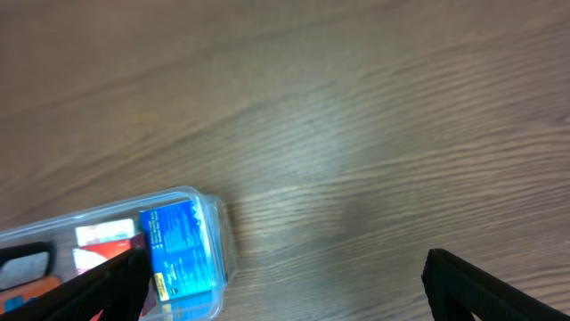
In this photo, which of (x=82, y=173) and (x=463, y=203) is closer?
(x=463, y=203)

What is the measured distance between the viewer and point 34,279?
38.0 cm

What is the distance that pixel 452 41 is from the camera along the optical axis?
0.367m

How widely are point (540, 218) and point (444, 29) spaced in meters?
0.256

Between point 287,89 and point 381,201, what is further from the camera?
point 287,89

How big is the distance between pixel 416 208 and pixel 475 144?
0.106m

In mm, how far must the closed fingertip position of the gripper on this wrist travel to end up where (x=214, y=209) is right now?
249

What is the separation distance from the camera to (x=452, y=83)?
14.28 inches

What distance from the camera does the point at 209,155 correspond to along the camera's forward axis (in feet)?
1.299

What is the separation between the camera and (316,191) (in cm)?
37.3

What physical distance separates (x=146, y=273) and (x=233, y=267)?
274 mm

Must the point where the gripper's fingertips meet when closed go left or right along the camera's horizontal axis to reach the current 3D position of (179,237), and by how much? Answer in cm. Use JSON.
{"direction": "left", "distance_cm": 12.5}

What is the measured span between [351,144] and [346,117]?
37 millimetres

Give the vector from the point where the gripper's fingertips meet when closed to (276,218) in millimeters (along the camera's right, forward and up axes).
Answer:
(-7, 282, -43)

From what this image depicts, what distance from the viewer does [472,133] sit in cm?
35.5

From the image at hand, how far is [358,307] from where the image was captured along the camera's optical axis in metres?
0.354

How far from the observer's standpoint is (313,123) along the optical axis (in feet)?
1.252

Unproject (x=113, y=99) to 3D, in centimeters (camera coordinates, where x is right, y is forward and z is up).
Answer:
(-24.9, 42.2, 8.8)

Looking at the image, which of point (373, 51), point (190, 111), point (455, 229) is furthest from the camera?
point (190, 111)

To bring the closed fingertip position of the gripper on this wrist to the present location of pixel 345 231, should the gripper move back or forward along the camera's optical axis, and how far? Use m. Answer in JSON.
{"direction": "forward", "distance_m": 0.269}

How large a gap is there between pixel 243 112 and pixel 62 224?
0.309m

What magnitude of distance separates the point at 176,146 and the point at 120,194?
106mm

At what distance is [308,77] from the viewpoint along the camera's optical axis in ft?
1.272

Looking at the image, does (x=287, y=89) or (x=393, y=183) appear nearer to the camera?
(x=393, y=183)

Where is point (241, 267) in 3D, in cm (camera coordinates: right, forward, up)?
(-5.3, 37.6, -14.1)

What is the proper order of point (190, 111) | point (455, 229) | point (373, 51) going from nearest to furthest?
point (455, 229) < point (373, 51) < point (190, 111)

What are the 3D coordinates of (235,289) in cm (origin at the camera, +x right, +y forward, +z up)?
(-6.1, 37.5, -16.9)
